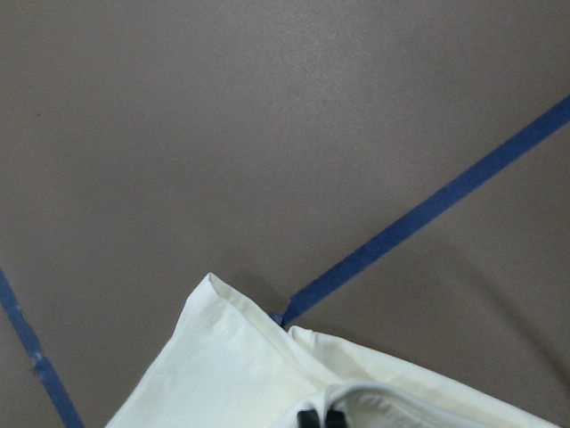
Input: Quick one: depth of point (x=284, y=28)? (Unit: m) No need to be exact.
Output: roughly 0.23 metres
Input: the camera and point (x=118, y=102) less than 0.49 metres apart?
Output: yes
